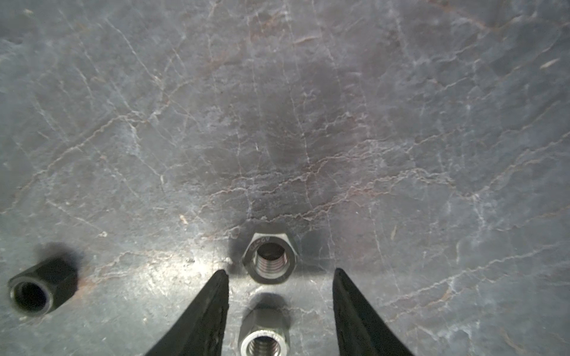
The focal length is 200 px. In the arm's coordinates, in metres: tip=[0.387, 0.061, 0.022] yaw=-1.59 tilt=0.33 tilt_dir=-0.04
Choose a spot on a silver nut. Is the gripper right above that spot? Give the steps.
Silver nut: at (264, 336)
Spot straight below the gripper: (277, 272)
Error right in the picture ≈ -0.006 m
Error up in the picture ≈ -0.035 m
Picture right, in the arm's axes = (cos(yaw), sin(yaw)) = (cos(-1.59), sin(-1.59)) = (-0.019, -1.000)
Picture up, in the arm's axes = (-sin(yaw), cos(yaw)) = (1.000, -0.019)
Move = error right · picture right + error up · picture up = -0.006 · (-0.019, -1.000) + (-0.035) · (1.000, -0.019) = (-0.035, 0.007) m
New position = tip + move = (0.387, 0.061) + (-0.035, 0.007) = (0.352, 0.068) m
Length of the move = √((-0.035)² + 0.007²) = 0.036 m
Lined up (within 0.02 m)? 0.036 ≥ 0.02, so no
